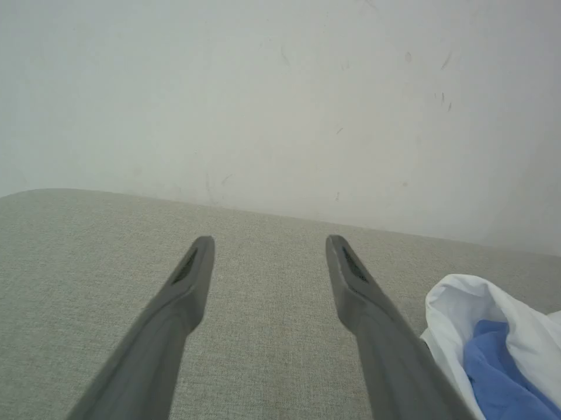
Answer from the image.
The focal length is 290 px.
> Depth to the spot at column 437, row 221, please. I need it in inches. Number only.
24
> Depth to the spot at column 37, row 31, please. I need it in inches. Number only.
18
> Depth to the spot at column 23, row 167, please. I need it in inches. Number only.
23
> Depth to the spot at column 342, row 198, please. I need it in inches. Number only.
23
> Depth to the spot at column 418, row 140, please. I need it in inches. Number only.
21
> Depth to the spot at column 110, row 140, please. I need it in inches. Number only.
22
